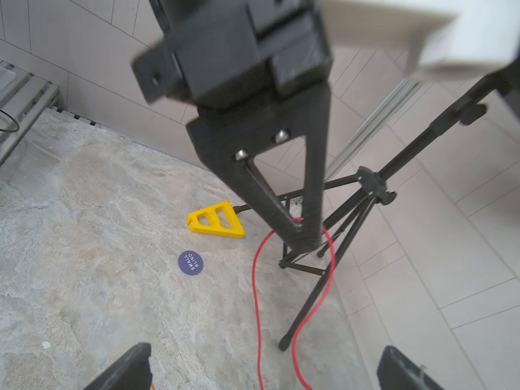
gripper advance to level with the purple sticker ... 311 mm.
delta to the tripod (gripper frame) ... Right by 257 mm; up by 72 mm; forward by 263 mm.
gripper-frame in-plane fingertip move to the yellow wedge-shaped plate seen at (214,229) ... Left by 109 mm; down by 162 mm.
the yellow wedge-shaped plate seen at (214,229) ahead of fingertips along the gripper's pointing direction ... 402 mm.
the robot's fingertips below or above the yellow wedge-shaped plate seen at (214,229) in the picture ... Below.
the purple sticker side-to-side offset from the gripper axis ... Left by 139 mm.
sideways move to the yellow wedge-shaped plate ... Left by 109 mm.
